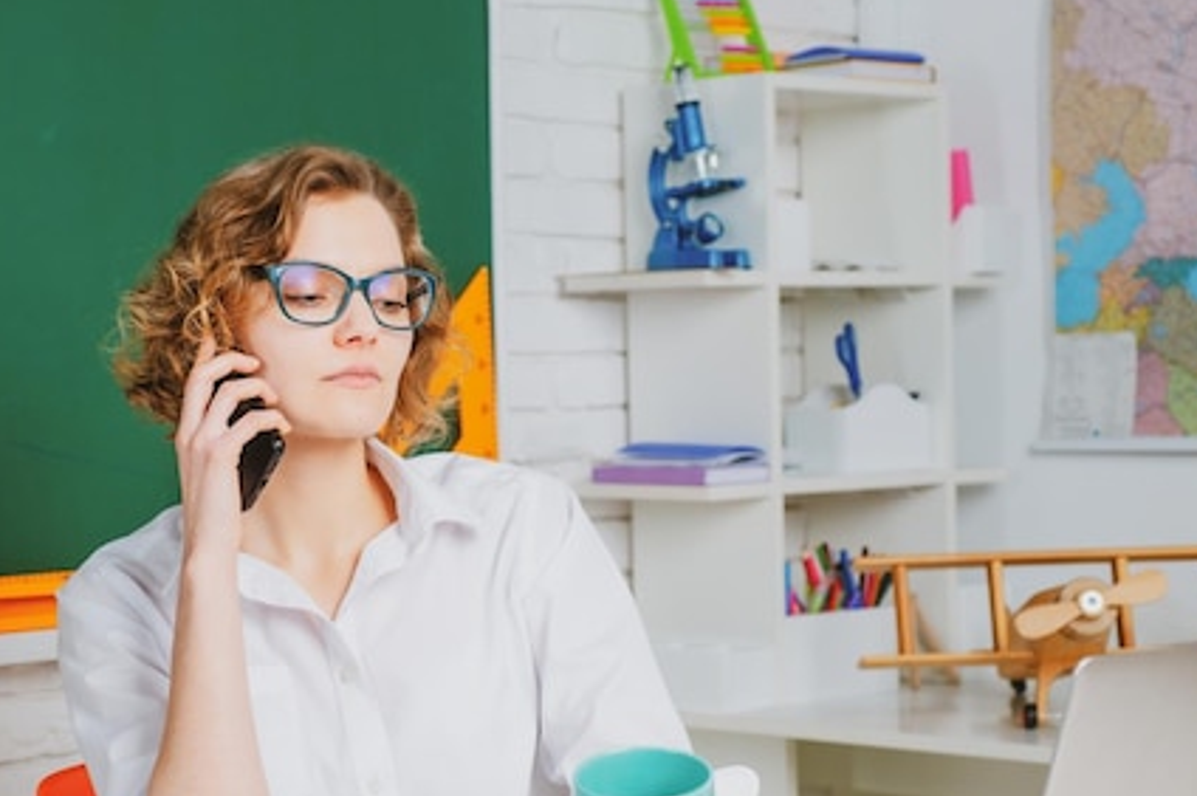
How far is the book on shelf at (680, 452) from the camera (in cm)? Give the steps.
Edges: (619, 450), (763, 455)
True span parallel to the image plane ≈ 20.2 cm
Span in pixels = √((763 − 619)² + (455 − 450)²) = 144 px
Focal length ≈ 2440 px
Distance = focal length × true span / span in pixels = 2440 × 20.2 / 144 = 342.3 cm
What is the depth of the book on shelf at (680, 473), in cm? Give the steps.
Edges: (592, 473), (769, 473)
True span parallel to the image plane ≈ 24.6 cm
Span in pixels = 769 − 592 = 177 px
Distance = focal length × true span / span in pixels = 2440 × 24.6 / 177 = 339.1 cm
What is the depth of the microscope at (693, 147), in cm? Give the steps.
Edges: (681, 64), (680, 270)
True span parallel to the image plane ≈ 28.8 cm
Span in pixels = √((681 − 680)² + (270 − 64)²) = 206 px
Distance = focal length × true span / span in pixels = 2440 × 28.8 / 206 = 341.1 cm
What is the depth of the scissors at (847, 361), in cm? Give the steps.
Edges: (844, 322), (855, 400)
True span parallel to the image plane ≈ 11.8 cm
Span in pixels = √((855 − 844)² + (400 − 322)²) = 79 px
Distance = focal length × true span / span in pixels = 2440 × 11.8 / 79 = 364.5 cm
